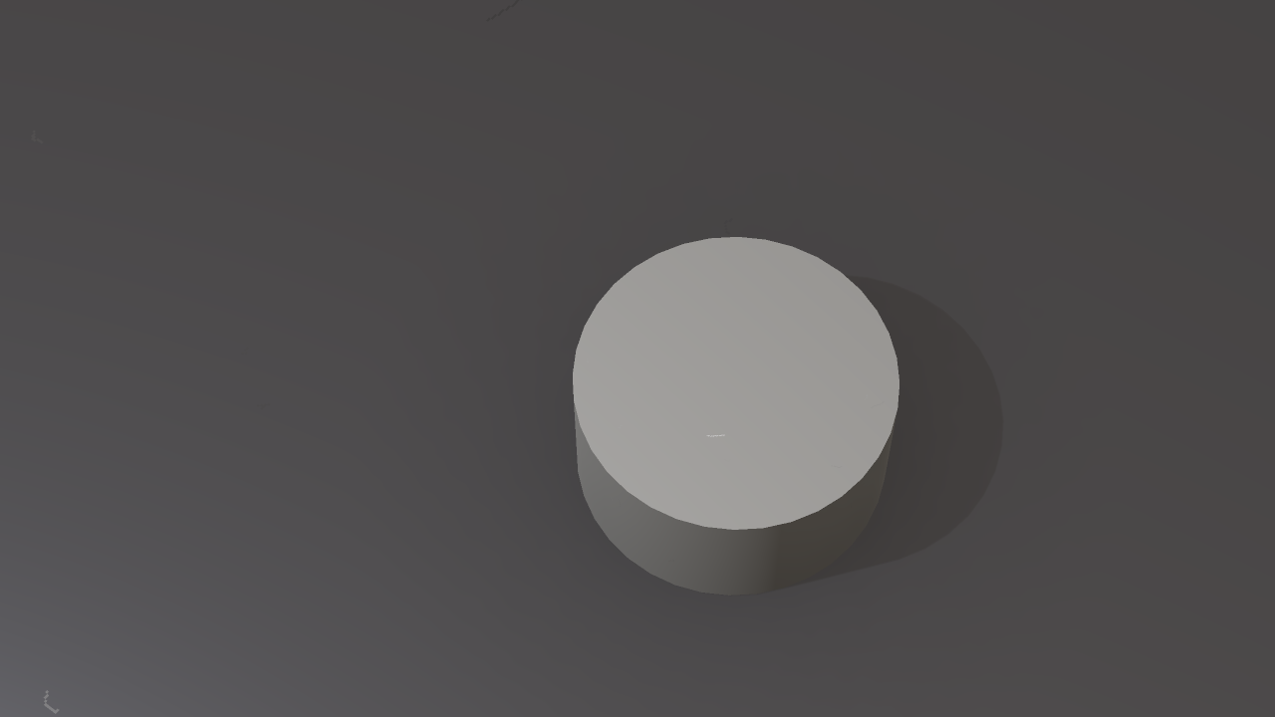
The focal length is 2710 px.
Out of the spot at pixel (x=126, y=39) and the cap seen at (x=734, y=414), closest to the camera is the cap seen at (x=734, y=414).
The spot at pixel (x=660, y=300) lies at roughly 17 in from the camera.
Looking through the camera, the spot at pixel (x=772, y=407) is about 17 in away.
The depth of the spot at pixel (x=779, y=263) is 17 in.
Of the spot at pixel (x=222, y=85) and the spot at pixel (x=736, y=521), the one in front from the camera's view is the spot at pixel (x=736, y=521).
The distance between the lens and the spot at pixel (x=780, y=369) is 17 in.
